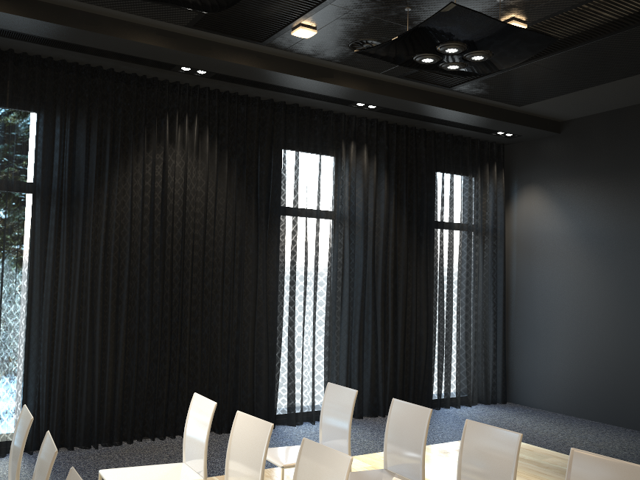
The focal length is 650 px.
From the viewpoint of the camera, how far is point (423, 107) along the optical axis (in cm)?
722

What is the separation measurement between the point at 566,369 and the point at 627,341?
0.91 metres

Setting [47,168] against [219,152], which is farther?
[219,152]

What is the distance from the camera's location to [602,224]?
7694 millimetres

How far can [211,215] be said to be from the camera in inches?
258

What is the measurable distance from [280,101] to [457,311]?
3.41 m

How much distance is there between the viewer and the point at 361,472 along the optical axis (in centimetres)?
375

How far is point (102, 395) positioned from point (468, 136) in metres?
5.48

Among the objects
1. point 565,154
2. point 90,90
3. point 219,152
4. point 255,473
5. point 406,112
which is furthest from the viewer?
point 565,154

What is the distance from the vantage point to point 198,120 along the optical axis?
650cm

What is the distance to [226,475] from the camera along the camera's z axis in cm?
337

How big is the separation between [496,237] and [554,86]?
92.5 inches

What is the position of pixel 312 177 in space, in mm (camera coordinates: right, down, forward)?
(-81, -698, 7247)

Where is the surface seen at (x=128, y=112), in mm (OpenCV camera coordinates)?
(-1810, -1208, 6208)

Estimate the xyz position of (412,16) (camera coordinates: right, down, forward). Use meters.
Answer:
(0.73, -1.77, 5.17)

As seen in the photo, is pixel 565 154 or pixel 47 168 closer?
pixel 47 168

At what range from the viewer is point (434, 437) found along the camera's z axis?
261 inches

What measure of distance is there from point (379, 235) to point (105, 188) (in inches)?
124

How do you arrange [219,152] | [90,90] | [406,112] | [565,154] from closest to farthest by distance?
[90,90], [219,152], [406,112], [565,154]

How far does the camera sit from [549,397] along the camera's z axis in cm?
820

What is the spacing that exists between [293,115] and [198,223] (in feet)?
5.22

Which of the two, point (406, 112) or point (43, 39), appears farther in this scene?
point (406, 112)

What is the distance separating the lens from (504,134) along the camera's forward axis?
8.46 meters
